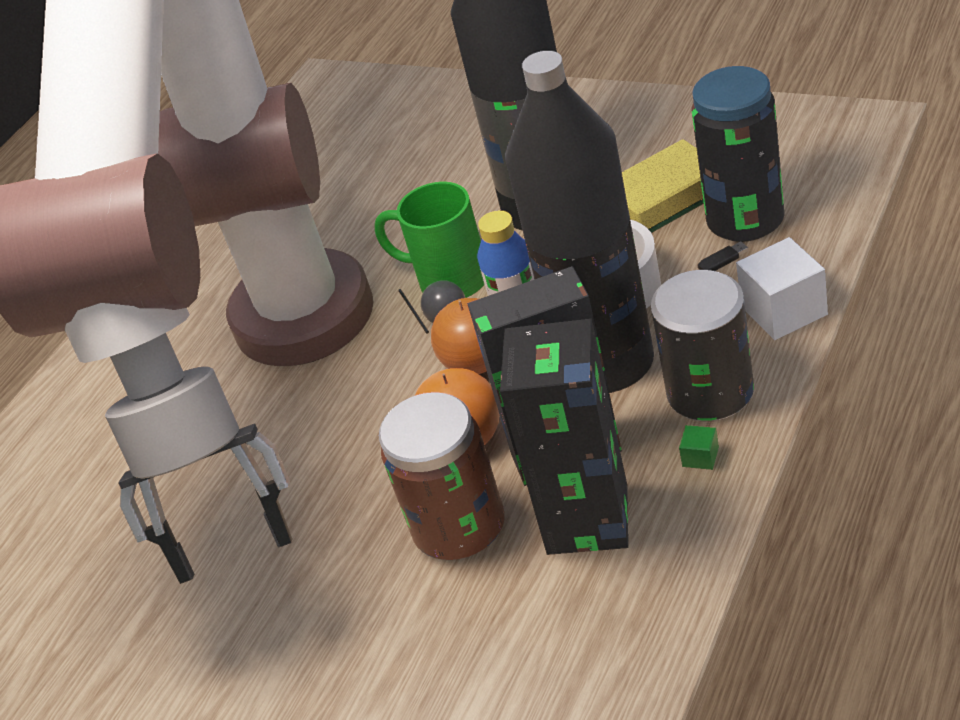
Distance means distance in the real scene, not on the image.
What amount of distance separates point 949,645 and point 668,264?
67.8 centimetres

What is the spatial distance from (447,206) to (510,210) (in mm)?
75

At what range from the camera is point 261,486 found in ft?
3.40

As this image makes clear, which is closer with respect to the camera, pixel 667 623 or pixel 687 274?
pixel 667 623

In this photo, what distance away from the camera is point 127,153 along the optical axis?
3.233ft

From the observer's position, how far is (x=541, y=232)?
113.8 centimetres

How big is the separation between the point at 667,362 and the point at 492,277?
0.649ft

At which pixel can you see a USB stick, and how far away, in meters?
[722,257], 1.335 meters

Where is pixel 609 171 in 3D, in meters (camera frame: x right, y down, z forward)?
(0.100, -0.146, 1.109)

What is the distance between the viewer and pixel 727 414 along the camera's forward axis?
119.2cm

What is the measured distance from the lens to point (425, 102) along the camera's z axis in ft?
5.40

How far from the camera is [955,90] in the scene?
2.49 meters

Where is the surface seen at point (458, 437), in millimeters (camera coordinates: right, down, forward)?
(-16, 58, 1077)

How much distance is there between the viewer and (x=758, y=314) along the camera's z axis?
4.134 feet

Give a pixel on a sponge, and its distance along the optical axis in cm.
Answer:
(664,186), 138.9 cm

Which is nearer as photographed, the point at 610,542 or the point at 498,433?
the point at 610,542

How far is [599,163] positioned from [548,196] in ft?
0.15

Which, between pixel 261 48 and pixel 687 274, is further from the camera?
pixel 261 48

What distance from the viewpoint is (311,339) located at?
134.0cm
